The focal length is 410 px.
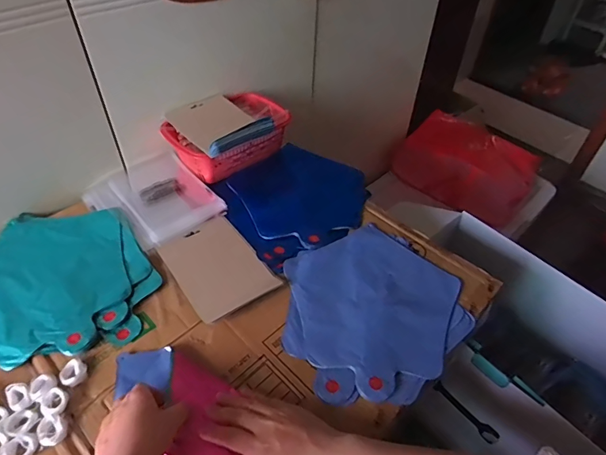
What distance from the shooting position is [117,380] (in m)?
0.477

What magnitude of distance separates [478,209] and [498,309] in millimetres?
727

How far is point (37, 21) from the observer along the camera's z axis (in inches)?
22.68

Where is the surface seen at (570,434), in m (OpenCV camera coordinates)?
(0.368, 0.284, 0.569)

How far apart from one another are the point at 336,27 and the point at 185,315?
3.297 feet

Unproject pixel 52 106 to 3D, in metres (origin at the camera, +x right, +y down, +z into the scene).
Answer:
(-0.390, -0.187, 0.642)

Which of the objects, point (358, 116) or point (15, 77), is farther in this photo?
point (358, 116)

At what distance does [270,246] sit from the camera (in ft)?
2.071

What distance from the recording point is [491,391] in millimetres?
632

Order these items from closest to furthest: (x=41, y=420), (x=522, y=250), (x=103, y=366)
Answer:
(x=41, y=420) < (x=103, y=366) < (x=522, y=250)

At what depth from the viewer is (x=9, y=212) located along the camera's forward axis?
25.93 inches

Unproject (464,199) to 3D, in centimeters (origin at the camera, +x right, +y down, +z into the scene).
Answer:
(59.2, -10.2, 151.4)

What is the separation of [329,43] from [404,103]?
31.8cm

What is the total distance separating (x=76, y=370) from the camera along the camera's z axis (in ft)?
1.568

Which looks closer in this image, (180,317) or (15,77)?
(180,317)

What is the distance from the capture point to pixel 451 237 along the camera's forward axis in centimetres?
92.6

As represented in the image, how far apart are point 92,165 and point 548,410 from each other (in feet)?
2.647

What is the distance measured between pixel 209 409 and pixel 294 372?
0.107 metres

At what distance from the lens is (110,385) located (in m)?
0.473

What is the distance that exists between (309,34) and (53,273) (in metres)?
0.688

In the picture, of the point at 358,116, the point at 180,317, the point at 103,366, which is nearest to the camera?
the point at 103,366

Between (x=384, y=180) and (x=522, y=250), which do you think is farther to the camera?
(x=384, y=180)

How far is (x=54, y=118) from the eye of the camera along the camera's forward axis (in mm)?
652
